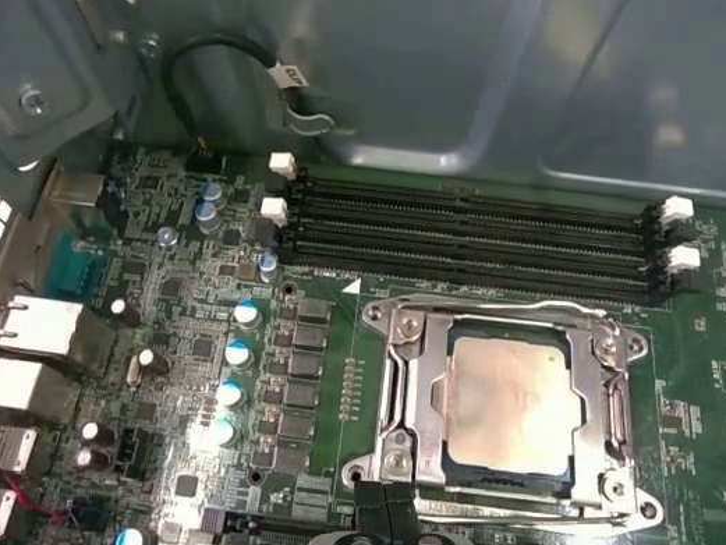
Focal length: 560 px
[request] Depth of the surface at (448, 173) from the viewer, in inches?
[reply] 8.9 in.
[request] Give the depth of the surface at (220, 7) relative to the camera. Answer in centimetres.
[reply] 16.8 cm.
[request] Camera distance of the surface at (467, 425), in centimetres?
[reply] 17.7 cm.
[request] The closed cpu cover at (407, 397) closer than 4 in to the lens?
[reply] No.
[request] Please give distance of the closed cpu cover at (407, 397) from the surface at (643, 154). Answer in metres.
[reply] 0.124 m.
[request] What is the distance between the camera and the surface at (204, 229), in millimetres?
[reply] 210 mm.
